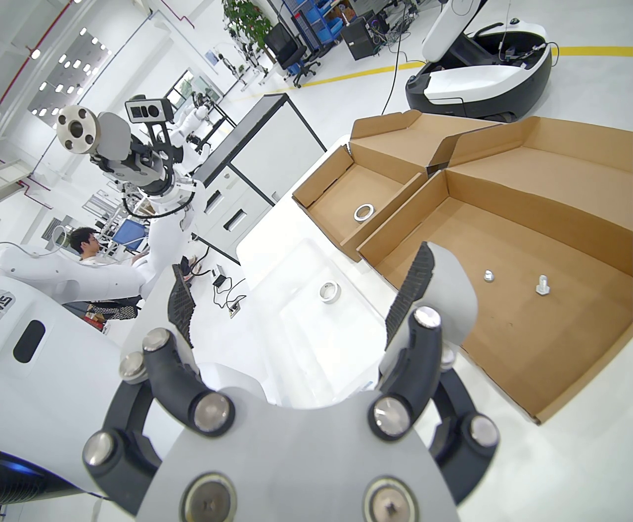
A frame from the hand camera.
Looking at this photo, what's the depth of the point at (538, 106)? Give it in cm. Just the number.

116.9

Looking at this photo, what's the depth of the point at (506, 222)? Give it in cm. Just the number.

36.1

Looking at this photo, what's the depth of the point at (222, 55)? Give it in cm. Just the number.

452.4

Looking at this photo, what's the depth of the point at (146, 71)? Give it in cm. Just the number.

476.7

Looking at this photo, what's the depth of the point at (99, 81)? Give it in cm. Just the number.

458.8

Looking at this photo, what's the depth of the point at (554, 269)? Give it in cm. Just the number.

29.0

